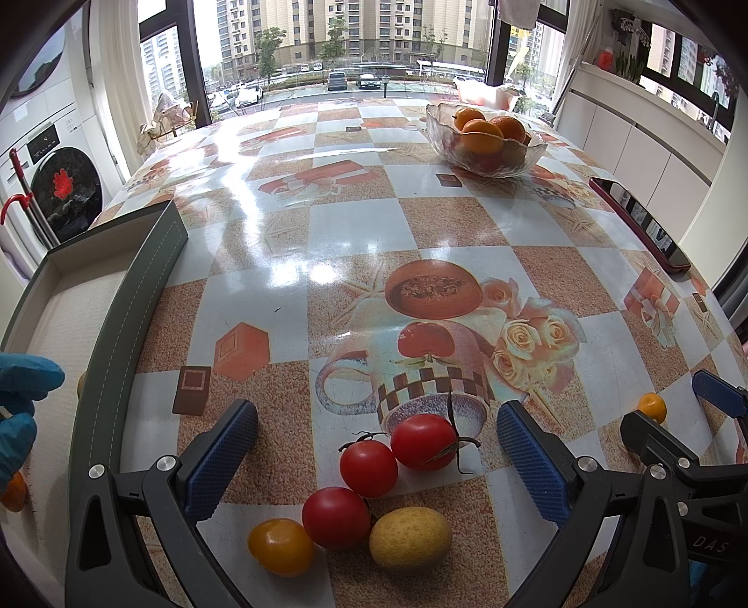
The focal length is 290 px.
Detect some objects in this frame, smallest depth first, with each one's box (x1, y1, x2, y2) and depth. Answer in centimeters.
- orange fruit: [247, 518, 315, 578], 6.8 cm
- red tomato: [302, 487, 371, 550], 7.3 cm
- red tomato: [339, 440, 398, 498], 8.6 cm
- red tomato: [390, 413, 458, 470], 9.1 cm
- orange fruit: [461, 119, 503, 154], 19.4 cm
- orange fruit: [489, 115, 526, 143], 20.2 cm
- glass fruit bowl: [426, 103, 547, 178], 20.7 cm
- orange fruit: [453, 107, 485, 130], 24.5 cm

